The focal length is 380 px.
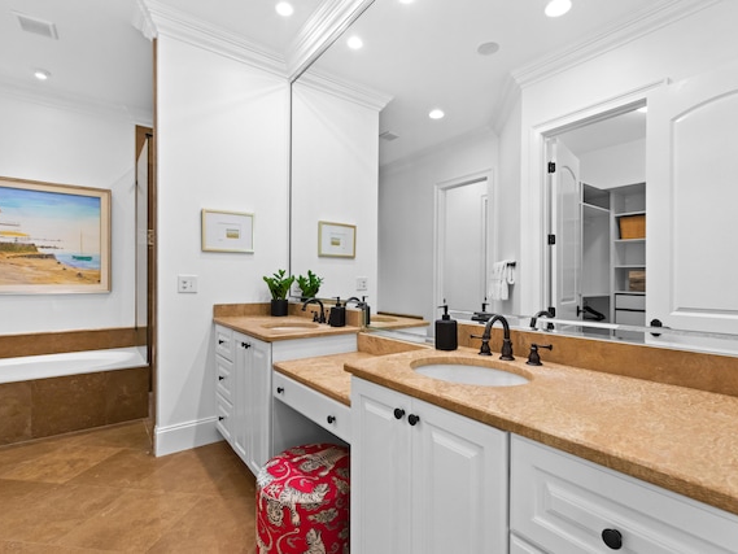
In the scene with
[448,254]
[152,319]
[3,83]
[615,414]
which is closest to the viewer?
[615,414]

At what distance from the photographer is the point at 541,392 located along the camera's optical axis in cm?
93

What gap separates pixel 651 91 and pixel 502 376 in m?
0.92

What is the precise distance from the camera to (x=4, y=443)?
2.53 m

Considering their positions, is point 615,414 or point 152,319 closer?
point 615,414

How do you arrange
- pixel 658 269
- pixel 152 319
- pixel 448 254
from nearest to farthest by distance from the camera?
pixel 658 269
pixel 448 254
pixel 152 319

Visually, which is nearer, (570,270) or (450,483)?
(450,483)

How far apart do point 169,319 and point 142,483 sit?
92cm

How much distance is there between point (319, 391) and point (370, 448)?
0.39 m

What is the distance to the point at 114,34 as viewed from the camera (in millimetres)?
2548

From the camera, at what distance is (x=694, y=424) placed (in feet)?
2.38

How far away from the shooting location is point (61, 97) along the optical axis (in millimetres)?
3256

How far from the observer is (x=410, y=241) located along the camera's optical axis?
174cm

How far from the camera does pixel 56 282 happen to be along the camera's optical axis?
325 cm

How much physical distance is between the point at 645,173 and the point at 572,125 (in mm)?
286

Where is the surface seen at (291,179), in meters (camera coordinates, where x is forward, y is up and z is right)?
(2.84, 0.72, -0.58)

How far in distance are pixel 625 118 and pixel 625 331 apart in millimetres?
595

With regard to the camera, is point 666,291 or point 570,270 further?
point 570,270

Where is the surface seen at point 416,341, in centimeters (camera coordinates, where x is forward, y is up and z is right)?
(168, -29, 22)

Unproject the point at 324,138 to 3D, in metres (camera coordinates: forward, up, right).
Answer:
(2.52, 0.92, -0.29)

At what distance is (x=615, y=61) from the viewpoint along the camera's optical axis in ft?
3.46

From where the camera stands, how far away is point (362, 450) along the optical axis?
3.75 ft

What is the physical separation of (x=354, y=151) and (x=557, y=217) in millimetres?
1369
